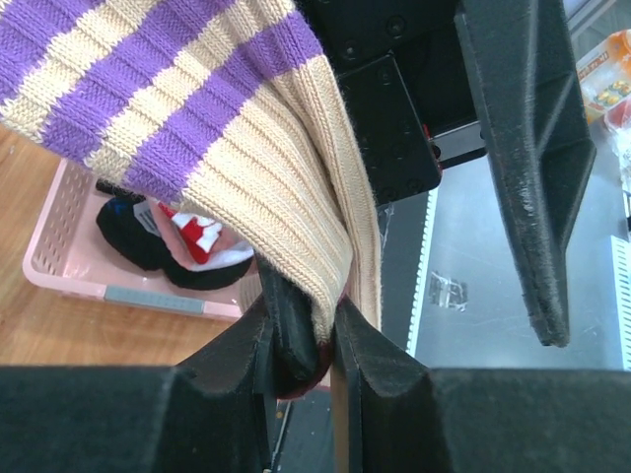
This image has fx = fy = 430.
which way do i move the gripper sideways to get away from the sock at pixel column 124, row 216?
right
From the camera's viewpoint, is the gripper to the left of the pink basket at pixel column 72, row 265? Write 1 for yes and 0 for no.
0
